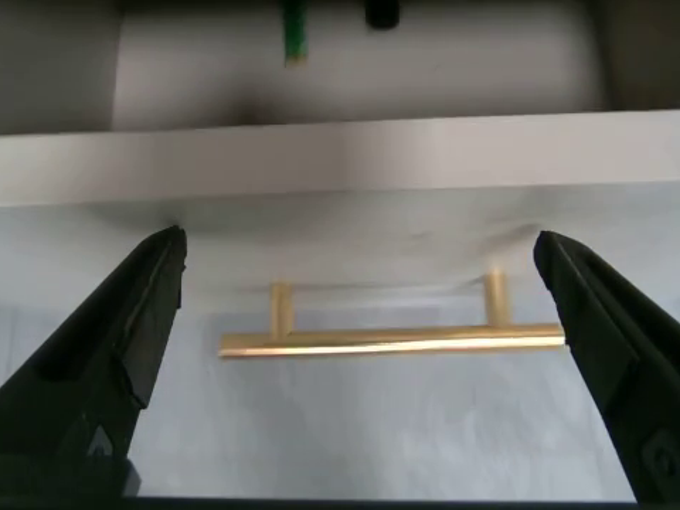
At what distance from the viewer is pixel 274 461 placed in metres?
0.603

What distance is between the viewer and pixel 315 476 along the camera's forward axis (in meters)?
0.617

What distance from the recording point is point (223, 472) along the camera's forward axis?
0.616m

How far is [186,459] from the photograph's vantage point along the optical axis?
619mm

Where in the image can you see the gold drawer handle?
(395, 340)

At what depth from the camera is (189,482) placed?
626 mm
